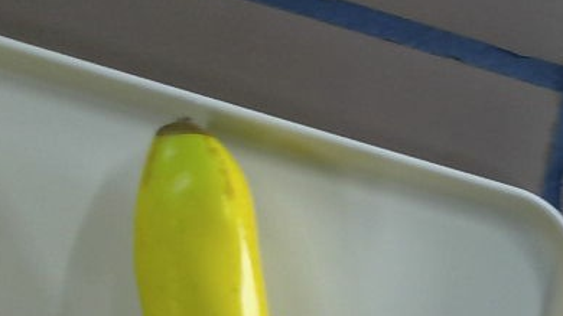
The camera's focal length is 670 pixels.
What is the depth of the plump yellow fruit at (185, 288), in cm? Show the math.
Physical size ≈ 3.3 cm
Edges: (140, 293), (261, 280)
Size in the image = √((261 − 140)² + (293 − 280)²) = 122 px
Depth = focal length × physical size ÷ size in the image = 670 × 3.3 ÷ 122 = 18.1 cm
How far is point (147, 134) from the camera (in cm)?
21.7
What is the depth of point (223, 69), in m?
0.226
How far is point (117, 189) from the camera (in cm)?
21.4
